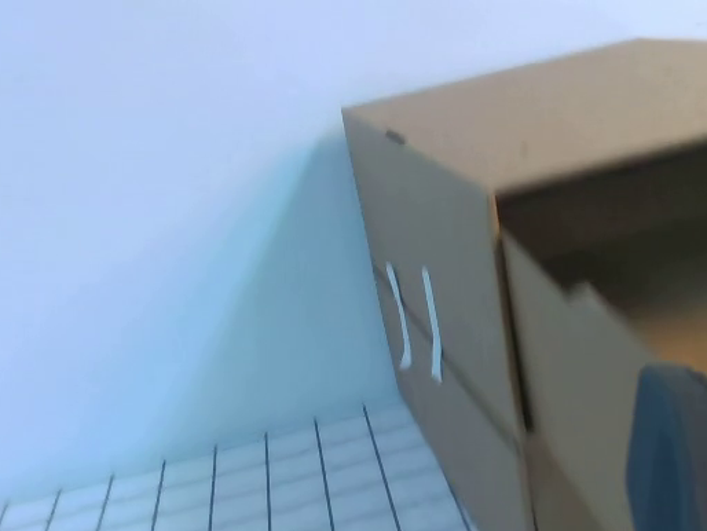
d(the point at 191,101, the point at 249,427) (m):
0.25
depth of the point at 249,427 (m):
0.64
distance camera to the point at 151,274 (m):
0.58
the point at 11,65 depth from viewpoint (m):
0.51
